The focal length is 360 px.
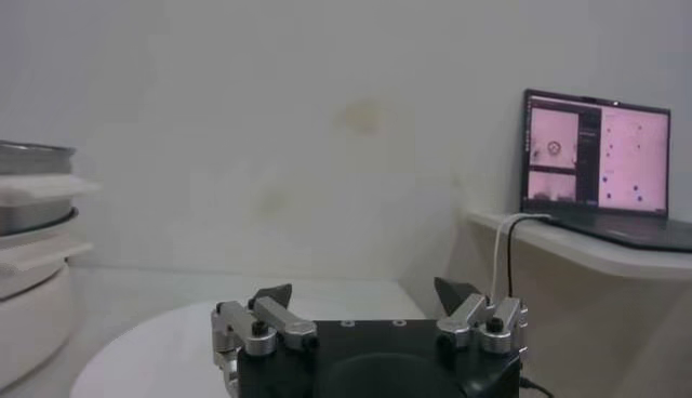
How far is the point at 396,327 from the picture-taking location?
0.16 metres

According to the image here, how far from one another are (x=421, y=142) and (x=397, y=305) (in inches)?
12.66

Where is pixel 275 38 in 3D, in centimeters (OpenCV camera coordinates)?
(-13.4, -30.4, 64.6)

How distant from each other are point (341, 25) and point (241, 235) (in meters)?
0.44

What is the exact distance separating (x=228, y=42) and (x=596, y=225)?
2.336ft

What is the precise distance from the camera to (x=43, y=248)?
31.7 centimetres

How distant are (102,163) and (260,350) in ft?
2.10

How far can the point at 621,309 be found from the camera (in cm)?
58.3

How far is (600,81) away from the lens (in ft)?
2.53

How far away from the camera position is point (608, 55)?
76.9 cm

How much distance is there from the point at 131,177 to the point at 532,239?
67.9 centimetres

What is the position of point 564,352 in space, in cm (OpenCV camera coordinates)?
(36.9, 24.9, 60.1)

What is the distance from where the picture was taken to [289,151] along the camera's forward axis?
67.2cm

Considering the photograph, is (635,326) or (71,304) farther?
(635,326)

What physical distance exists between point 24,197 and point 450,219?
0.66 metres

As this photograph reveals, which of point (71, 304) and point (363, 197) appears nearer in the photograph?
point (71, 304)

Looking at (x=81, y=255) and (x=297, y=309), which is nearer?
(x=297, y=309)

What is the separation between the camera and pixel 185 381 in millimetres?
357

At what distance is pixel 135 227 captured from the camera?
64.2cm

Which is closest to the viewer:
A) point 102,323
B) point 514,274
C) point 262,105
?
point 102,323

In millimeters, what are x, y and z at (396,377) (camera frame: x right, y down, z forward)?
(17, 62, 127)

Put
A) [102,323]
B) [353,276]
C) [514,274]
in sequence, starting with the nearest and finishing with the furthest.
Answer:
1. [102,323]
2. [514,274]
3. [353,276]

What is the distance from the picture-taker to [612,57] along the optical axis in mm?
771
